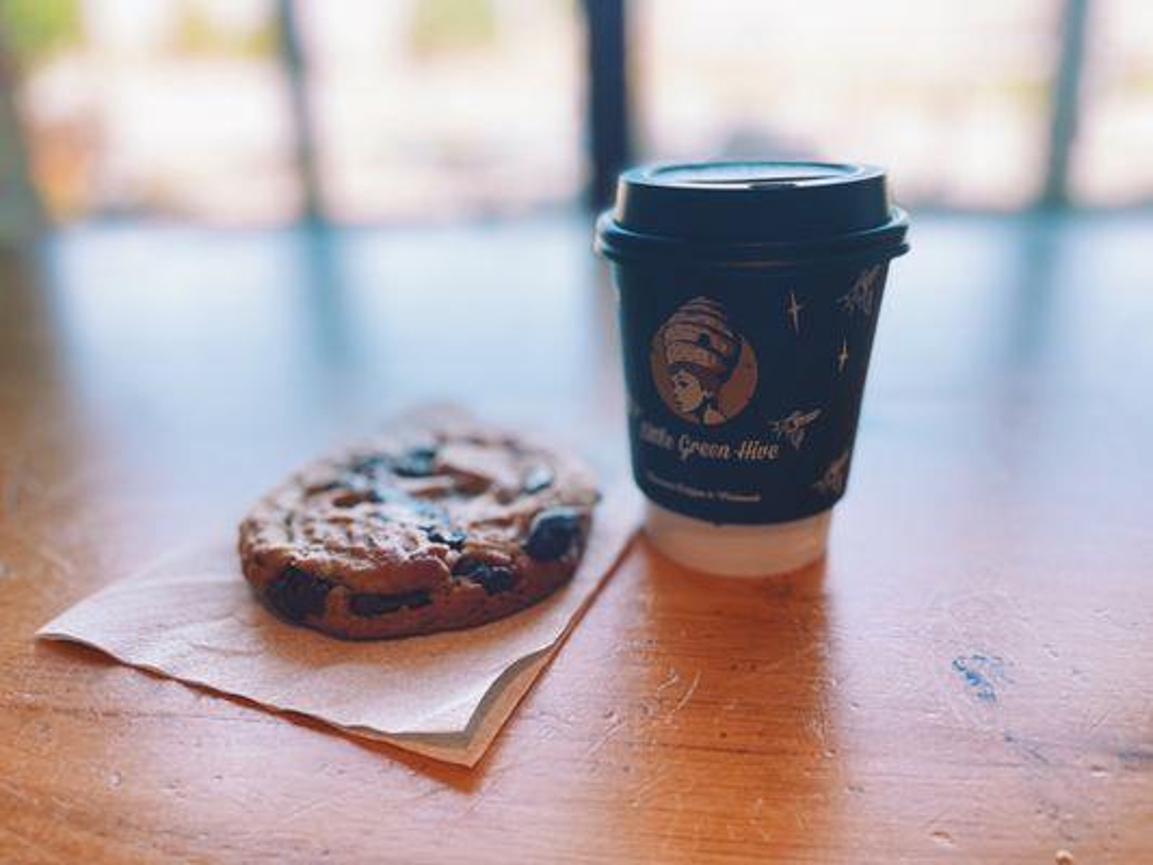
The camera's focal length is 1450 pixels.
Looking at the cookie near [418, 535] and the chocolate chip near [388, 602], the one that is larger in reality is the cookie.
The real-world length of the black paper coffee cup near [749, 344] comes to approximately 104 mm.
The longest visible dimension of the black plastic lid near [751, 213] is 74 mm.
